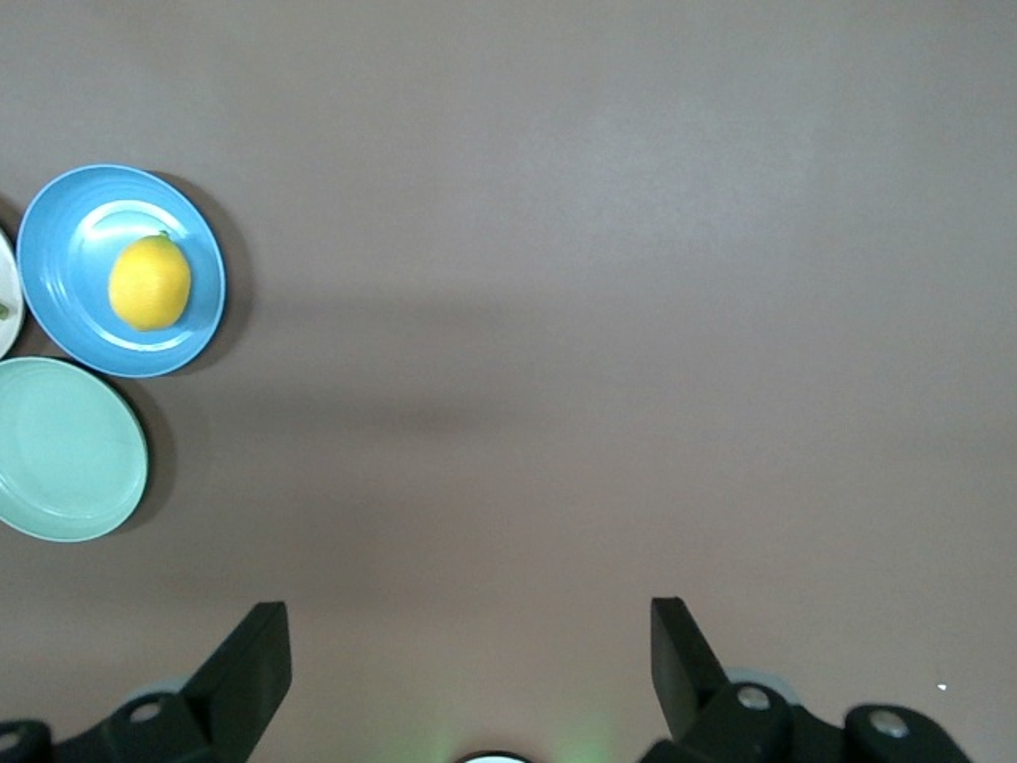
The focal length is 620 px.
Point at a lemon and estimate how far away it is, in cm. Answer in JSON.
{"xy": [151, 282], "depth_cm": 53.7}
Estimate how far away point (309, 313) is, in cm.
60.8
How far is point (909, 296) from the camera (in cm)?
57.1
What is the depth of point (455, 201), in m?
0.574
